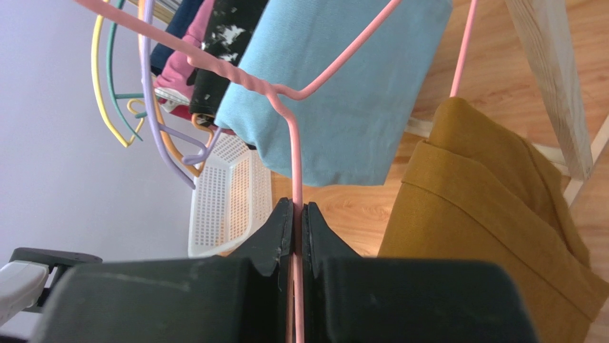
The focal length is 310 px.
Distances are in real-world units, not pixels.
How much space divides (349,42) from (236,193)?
673 millimetres

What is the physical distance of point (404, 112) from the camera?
0.432 m

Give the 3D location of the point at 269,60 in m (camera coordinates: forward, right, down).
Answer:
(0.313, -0.032, -0.113)

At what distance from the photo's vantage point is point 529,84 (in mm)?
469

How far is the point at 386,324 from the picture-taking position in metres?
0.030

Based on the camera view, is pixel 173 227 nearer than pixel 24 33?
No

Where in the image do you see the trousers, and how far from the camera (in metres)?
[493,207], 0.205 metres

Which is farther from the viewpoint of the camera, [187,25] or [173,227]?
[173,227]

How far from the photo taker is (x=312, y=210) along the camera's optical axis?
0.393 feet

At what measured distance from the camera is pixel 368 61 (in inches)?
14.35

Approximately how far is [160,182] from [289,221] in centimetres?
87.6

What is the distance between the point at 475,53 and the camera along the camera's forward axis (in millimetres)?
547

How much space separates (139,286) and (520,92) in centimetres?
58.6

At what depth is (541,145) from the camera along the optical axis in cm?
40.7

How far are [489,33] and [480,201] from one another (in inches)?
19.02

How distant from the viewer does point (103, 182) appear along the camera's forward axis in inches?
30.81

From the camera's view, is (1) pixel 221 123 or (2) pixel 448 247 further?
(1) pixel 221 123

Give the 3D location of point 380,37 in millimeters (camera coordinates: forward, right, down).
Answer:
(358, 94, -156)
